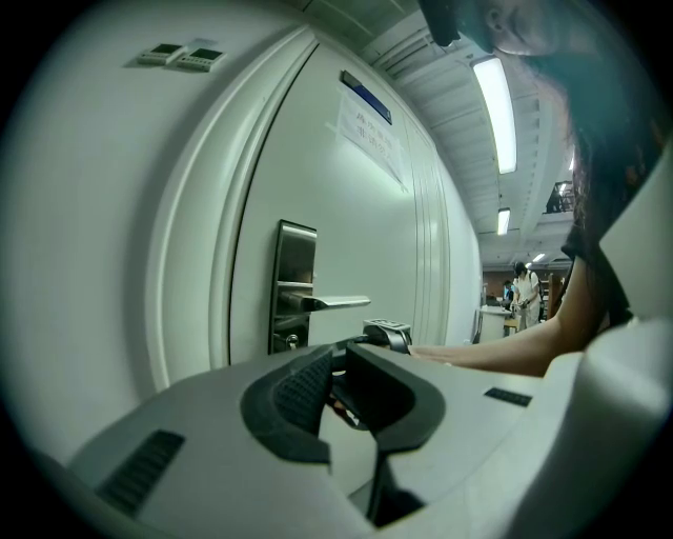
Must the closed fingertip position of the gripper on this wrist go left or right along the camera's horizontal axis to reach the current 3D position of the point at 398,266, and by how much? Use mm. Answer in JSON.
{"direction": "right", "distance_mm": 185}

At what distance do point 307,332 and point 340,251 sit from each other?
175 millimetres

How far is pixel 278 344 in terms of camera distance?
234mm

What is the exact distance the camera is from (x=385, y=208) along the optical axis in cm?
45.1

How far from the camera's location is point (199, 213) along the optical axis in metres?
0.165

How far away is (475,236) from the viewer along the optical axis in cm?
265.5

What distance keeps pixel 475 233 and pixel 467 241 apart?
175.5cm

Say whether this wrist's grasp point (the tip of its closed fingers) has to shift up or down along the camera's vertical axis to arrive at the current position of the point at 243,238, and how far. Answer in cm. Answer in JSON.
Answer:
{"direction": "up", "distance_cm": 9.8}

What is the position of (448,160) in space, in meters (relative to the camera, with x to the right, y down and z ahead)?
(1.315, -1.276, 1.437)

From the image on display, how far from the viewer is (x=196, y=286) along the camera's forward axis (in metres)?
0.166

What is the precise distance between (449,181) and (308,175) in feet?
5.362

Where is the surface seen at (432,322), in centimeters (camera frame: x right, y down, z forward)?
(47.6, 27.2, 70.0)

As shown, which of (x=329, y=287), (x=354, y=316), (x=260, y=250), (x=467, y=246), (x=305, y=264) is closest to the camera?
(x=260, y=250)

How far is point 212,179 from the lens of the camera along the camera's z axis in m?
0.173

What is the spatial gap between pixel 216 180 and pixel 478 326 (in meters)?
4.895

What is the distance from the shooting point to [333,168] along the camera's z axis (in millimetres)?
329

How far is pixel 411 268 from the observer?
548 mm

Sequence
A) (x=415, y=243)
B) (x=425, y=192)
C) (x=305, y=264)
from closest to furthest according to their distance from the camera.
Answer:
(x=305, y=264)
(x=415, y=243)
(x=425, y=192)

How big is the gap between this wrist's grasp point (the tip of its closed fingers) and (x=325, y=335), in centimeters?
21.4

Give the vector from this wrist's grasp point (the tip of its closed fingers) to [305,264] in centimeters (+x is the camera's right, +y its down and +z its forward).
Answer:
(-6.3, -5.9, 16.0)

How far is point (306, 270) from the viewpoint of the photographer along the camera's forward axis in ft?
0.887

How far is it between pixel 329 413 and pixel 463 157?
260.8 centimetres

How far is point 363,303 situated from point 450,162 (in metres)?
2.310

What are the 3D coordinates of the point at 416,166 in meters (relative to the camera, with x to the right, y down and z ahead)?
(0.394, -0.502, 0.660)

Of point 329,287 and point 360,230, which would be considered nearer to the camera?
point 329,287

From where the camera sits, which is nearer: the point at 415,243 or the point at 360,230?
the point at 360,230

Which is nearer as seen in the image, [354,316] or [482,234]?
[354,316]
